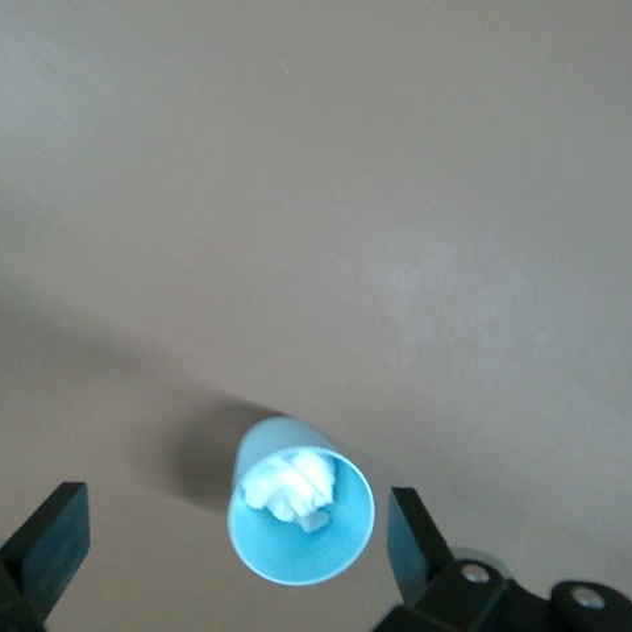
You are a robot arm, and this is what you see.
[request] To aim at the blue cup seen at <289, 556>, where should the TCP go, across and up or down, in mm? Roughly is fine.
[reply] Right by 20 millimetres / down by 73 millimetres
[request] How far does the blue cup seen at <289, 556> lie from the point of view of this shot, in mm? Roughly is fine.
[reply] 273 millimetres
